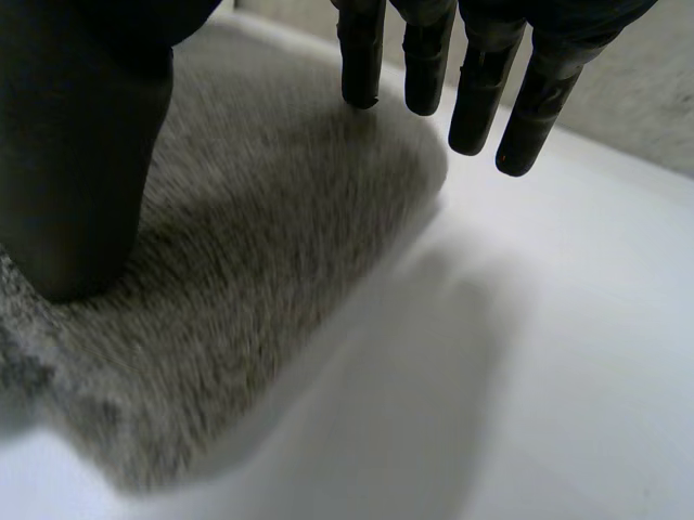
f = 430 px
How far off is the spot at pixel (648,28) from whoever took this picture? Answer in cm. About 48.8 cm.
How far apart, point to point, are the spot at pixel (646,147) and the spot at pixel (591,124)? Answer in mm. About 71 mm.
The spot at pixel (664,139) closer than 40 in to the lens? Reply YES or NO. YES.
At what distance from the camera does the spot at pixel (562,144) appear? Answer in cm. About 52.1 cm.
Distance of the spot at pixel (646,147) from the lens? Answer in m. About 0.525 m.
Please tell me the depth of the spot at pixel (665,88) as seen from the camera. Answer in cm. About 49.6 cm.
